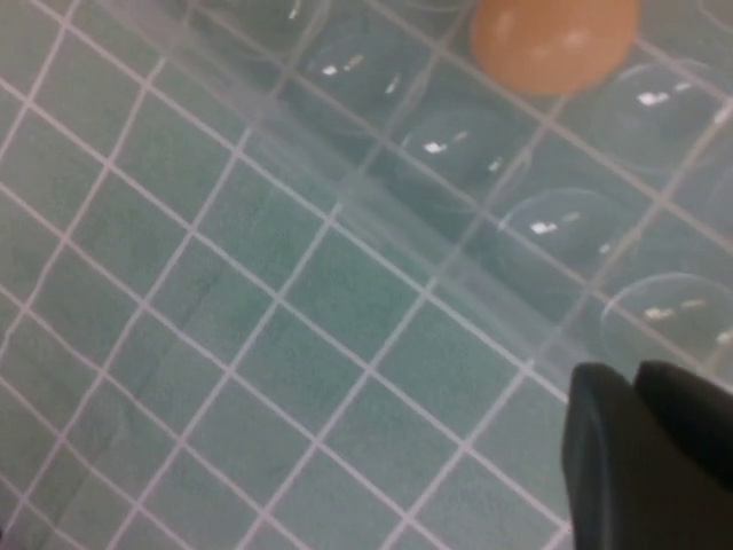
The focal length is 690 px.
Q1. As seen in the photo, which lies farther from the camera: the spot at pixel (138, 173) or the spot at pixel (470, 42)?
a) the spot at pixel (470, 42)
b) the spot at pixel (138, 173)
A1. b) the spot at pixel (138, 173)

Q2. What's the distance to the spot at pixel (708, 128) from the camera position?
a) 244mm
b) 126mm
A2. a) 244mm

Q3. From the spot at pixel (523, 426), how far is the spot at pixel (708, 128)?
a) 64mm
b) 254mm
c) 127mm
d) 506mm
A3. c) 127mm

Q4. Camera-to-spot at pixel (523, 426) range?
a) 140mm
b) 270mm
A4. b) 270mm

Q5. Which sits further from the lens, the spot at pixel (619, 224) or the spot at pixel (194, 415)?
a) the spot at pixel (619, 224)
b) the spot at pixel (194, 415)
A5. b) the spot at pixel (194, 415)

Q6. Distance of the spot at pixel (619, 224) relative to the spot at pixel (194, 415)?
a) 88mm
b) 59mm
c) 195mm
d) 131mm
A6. c) 195mm

